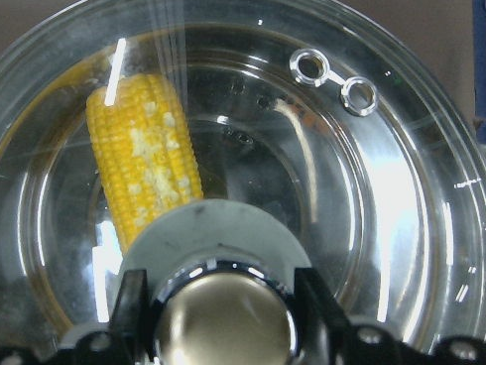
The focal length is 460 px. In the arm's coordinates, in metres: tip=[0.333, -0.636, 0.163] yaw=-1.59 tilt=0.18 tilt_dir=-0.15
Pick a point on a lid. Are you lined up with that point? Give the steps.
Lid: at (382, 186)
Where the gripper would land: (220, 293)
Error right in the picture ≈ 0.091 m
Error up in the picture ≈ 0.031 m
Picture right, in the arm's axes = (cos(yaw), sin(yaw)) = (cos(-1.59), sin(-1.59)) = (-0.019, -1.000)
Picture up, in the arm's axes = (-sin(yaw), cos(yaw)) = (1.000, -0.019)
Move = error right * picture right + error up * picture up = 0.091 * (-0.019, -1.000) + 0.031 * (1.000, -0.019) = (0.029, -0.092) m
New position = tip + move = (0.333, -0.636) + (0.029, -0.092) = (0.362, -0.728) m
Length of the move = sqrt(0.029^2 + (-0.092)^2) = 0.096 m
Lined up (within 0.02 m)? 0.096 >= 0.02, so no
